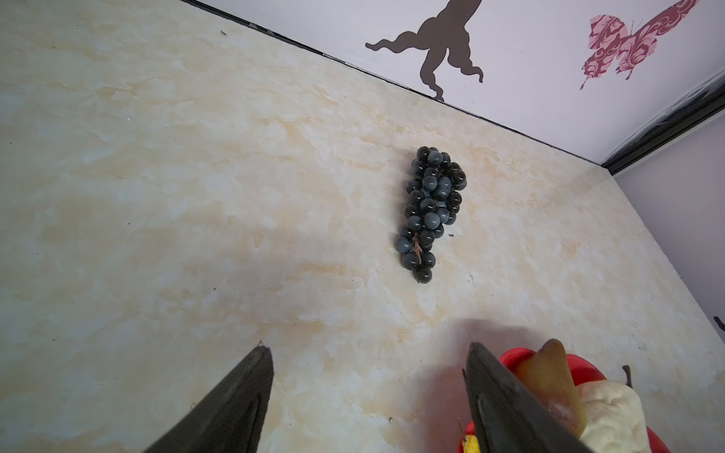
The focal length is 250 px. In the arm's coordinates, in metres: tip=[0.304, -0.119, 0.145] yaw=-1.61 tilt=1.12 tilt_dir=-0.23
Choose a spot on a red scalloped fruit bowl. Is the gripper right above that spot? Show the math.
Red scalloped fruit bowl: at (585, 373)
Spot straight below the gripper: (304, 386)
Offset right in the picture ≈ 0.264 m
Offset up in the picture ≈ 0.012 m
Picture right, in the arm's axes = (cos(yaw), sin(yaw)) = (cos(-1.61), sin(-1.61)) = (-0.039, -0.999)
Picture up, in the arm's axes = (-sin(yaw), cos(yaw)) = (0.999, -0.039)
Move = offset right × picture right + offset up × picture up = 0.264 × (-0.039, -0.999) + 0.012 × (0.999, -0.039) = (0.002, -0.264) m
Goal = tip + move = (0.304, -0.119) + (0.002, -0.264) = (0.306, -0.383) m
Length of the move = √(0.002² + (-0.264)²) = 0.264 m
Lined up (within 0.02 m)? 0.264 ≥ 0.02, so no
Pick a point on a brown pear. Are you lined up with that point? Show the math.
Brown pear: at (542, 372)
Spot straight below the gripper: (304, 386)
Offset right in the picture ≈ 0.182 m
Offset up in the picture ≈ 0.009 m
Picture right, in the arm's axes = (cos(yaw), sin(yaw)) = (cos(-1.61), sin(-1.61)) = (-0.039, -0.999)
Picture up, in the arm's axes = (-sin(yaw), cos(yaw)) = (0.999, -0.039)
Move = offset right × picture right + offset up × picture up = 0.182 × (-0.039, -0.999) + 0.009 × (0.999, -0.039) = (0.002, -0.182) m
Goal = tip + move = (0.304, -0.119) + (0.002, -0.182) = (0.306, -0.301) m
Length of the move = √(0.002² + (-0.182)²) = 0.182 m
Lined up (within 0.02 m)? 0.182 ≥ 0.02, so no
